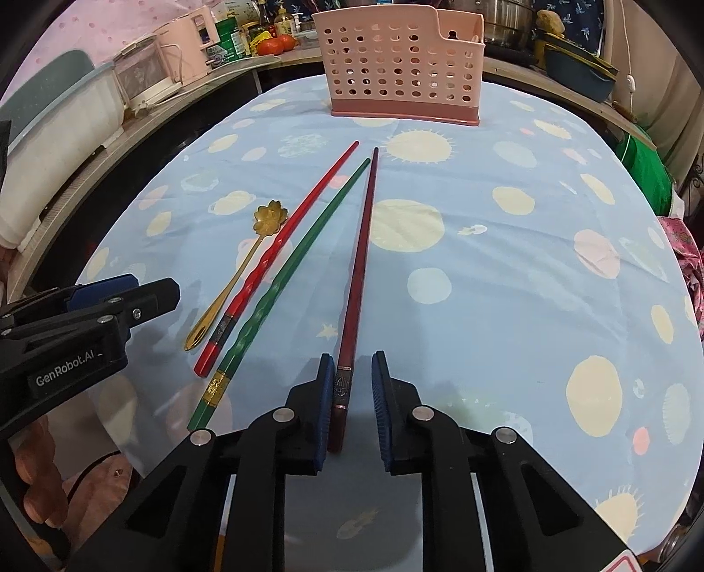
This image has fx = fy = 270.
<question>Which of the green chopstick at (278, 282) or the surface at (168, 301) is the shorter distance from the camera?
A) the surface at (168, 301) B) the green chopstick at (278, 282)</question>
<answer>A</answer>
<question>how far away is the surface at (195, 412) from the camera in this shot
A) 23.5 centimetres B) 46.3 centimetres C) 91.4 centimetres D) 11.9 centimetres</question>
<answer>D</answer>
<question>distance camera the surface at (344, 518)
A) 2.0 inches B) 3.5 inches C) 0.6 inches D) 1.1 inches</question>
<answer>B</answer>
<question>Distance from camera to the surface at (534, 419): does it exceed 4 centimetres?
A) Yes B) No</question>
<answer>A</answer>
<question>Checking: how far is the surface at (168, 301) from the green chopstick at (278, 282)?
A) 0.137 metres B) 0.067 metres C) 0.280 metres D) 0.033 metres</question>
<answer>B</answer>
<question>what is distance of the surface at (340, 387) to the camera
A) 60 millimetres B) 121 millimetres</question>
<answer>B</answer>
